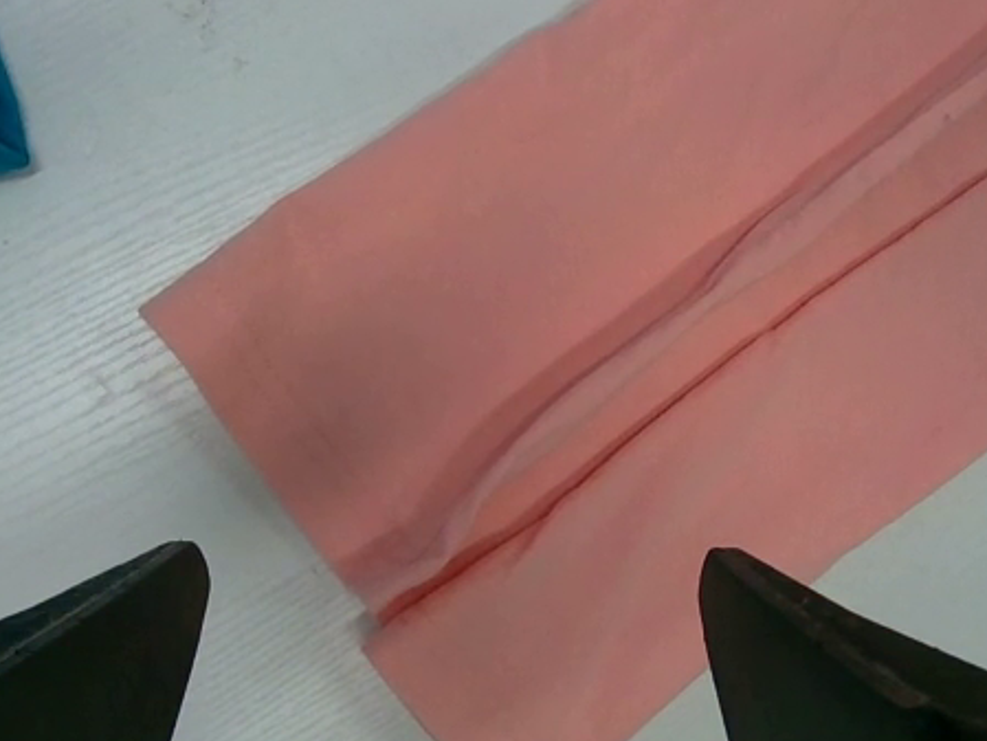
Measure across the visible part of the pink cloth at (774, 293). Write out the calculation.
Actual span ≈ 22.6 cm
Edges: (560, 23), (929, 490)
Span in pixels = √((929 - 560)² + (490 - 23)²) = 595 px
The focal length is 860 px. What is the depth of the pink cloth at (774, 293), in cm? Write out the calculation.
Depth = focal length · actual span / span in pixels = 860 · 22.6 / 595 = 32.7 cm
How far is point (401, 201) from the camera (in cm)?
28.1
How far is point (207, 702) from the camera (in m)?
0.287
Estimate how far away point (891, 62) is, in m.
0.313
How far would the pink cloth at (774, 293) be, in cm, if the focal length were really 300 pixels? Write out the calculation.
Depth = focal length · actual span / span in pixels = 300 · 22.6 / 595 = 11.4 cm
